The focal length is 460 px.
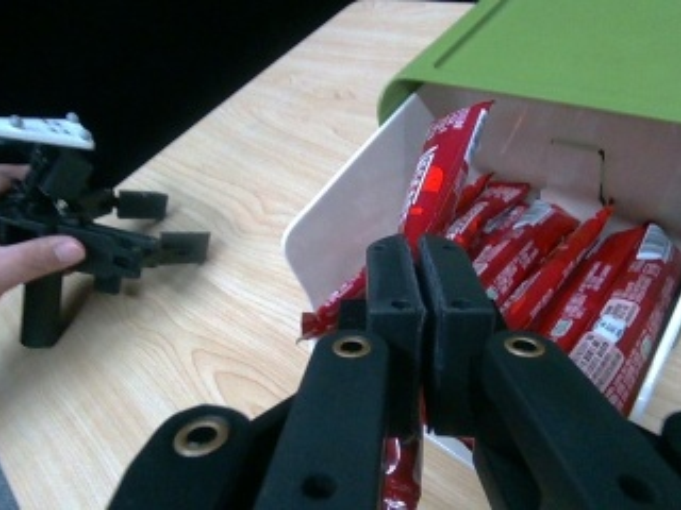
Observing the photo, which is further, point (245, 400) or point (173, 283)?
point (173, 283)

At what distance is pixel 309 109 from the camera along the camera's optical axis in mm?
474

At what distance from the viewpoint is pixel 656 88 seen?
158mm

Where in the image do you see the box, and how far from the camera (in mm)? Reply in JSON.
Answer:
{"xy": [341, 226], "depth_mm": 210}

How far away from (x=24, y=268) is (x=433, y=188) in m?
0.268

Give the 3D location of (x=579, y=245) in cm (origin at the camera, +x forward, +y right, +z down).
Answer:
(19.8, 10.6, -0.4)

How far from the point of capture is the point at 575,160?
220 millimetres

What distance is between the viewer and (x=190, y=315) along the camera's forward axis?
1.110 ft

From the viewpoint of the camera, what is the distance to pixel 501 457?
72 millimetres

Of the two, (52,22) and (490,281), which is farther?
(52,22)

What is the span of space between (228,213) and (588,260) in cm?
29.0

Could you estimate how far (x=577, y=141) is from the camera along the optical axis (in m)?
0.212

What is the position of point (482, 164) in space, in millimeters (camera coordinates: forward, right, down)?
(264, 82, -52)

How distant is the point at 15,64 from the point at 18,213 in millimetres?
415

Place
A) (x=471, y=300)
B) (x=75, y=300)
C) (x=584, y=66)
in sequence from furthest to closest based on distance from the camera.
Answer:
(x=75, y=300)
(x=584, y=66)
(x=471, y=300)

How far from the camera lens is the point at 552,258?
19.3cm

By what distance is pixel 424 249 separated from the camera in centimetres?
10.5

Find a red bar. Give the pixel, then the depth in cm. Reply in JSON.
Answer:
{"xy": [445, 173], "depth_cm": 14.5}

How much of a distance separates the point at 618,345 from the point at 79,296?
1.286 feet
